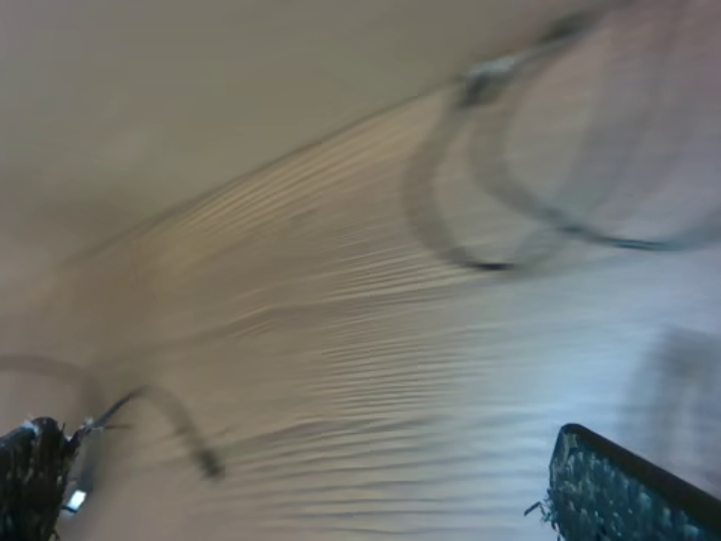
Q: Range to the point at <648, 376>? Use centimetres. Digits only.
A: 27.5
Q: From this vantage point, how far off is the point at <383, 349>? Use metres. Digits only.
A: 0.369
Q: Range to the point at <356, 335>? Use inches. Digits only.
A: 15.2
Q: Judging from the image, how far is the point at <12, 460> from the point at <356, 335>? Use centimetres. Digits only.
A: 31.8
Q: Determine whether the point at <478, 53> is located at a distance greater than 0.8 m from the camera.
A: Nope
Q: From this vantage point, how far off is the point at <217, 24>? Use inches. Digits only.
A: 13.1
